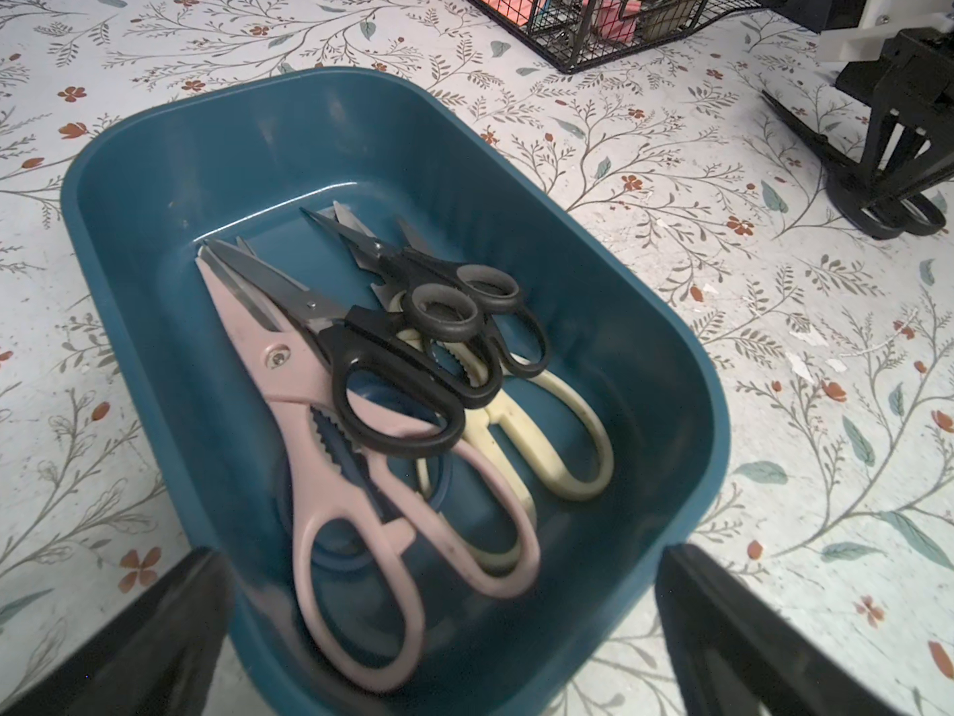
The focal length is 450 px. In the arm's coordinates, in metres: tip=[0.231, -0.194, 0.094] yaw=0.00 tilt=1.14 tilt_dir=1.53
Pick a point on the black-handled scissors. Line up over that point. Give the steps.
Black-handled scissors: pixel (355, 336)
Where the gripper would land: (422, 607)
Offset right in the image ≈ -0.029 m
Offset up in the image ≈ 0.089 m
Image right, in the arm's axes = (cos(yaw), sin(yaw)) = (cos(0.00), sin(0.00)) = (1.000, 0.000)
Image up, in the arm's axes = (-sin(yaw), cos(yaw)) = (0.000, 1.000)
Move = offset right * image right + offset up * image up = -0.029 * (1.000, 0.000) + 0.089 * (0.000, 1.000) = (-0.029, 0.089) m
Goal = tip + move = (0.231, -0.194) + (-0.029, 0.089) = (0.202, -0.105) m
Length of the move = sqrt((-0.029)^2 + 0.089^2) = 0.094 m
Already lined up (within 0.02 m)? 0.094 >= 0.02, so no
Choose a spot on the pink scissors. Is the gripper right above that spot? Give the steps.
Pink scissors: pixel (288, 372)
Where the gripper would land: (422, 607)
Offset right in the image ≈ -0.056 m
Offset up in the image ≈ 0.077 m
Image right, in the arm's axes = (cos(yaw), sin(yaw)) = (cos(0.00), sin(0.00)) = (1.000, 0.000)
Image up, in the arm's axes = (-sin(yaw), cos(yaw)) = (0.000, 1.000)
Move = offset right * image right + offset up * image up = -0.056 * (1.000, 0.000) + 0.077 * (0.000, 1.000) = (-0.056, 0.077) m
Goal = tip + move = (0.231, -0.194) + (-0.056, 0.077) = (0.175, -0.117) m
Length of the move = sqrt((-0.056)^2 + 0.077^2) = 0.095 m
Lined up (within 0.02 m)? 0.095 >= 0.02, so no
